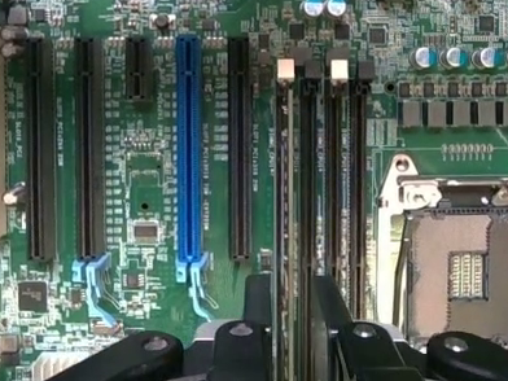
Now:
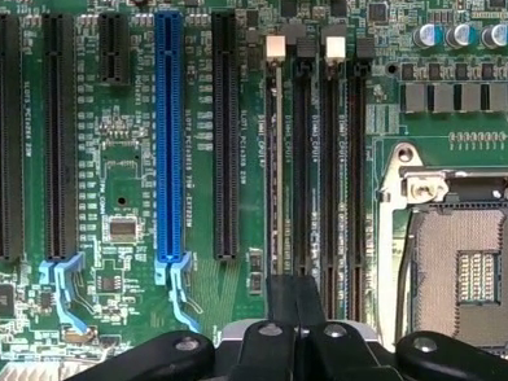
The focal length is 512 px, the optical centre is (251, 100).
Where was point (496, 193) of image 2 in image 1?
[485, 200]
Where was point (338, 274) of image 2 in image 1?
[341, 272]
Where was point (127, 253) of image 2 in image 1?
[150, 253]
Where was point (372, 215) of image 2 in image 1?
[372, 220]
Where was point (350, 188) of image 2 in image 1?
[352, 195]
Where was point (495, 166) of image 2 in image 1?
[483, 175]
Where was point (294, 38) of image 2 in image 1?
[302, 60]
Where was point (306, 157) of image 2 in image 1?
[312, 167]
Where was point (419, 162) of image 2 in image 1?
[414, 172]
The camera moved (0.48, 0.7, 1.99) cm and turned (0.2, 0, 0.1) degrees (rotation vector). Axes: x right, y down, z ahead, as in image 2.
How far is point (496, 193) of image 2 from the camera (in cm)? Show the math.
Same point in image 1: (485, 200)
Lens distortion: small
Corrected for the turn = (485, 200) rotated by (-0.2, 0, -0.1) degrees = (485, 201)
Parallax in x = 485 - 496 = -11 px
Pixels from centre = 485 - 251 = 234 px
Depth = (focal length · move right - pixels from centre · move ahead) / parallax = (512 · 0.48 - 234 · 1.99) / (-11) = (245.76 - 465.66) / (-11) = -219.9 / (-11) = 20.0 cm
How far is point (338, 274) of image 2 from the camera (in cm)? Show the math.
Same point in image 1: (341, 272)
Lens distortion: small
Corrected for the turn = (341, 272) rotated by (-0.2, 0, -0.1) degrees = (341, 274)
Parallax in x = 341 - 338 = 3 px, too small to triangulate
Depth ≈ 19.2 cm
